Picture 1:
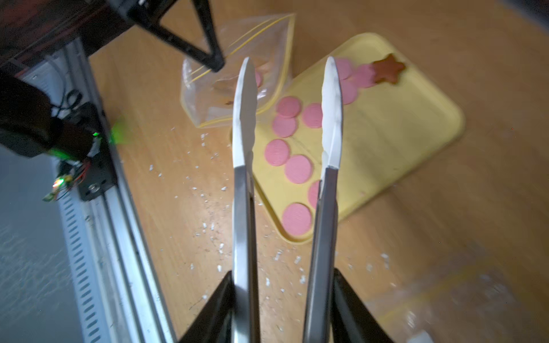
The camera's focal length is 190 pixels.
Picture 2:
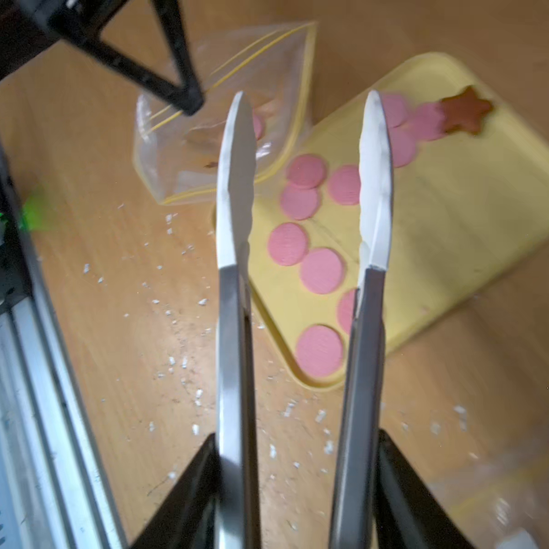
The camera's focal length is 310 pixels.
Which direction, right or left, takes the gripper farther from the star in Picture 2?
Left

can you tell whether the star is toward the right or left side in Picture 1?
Right

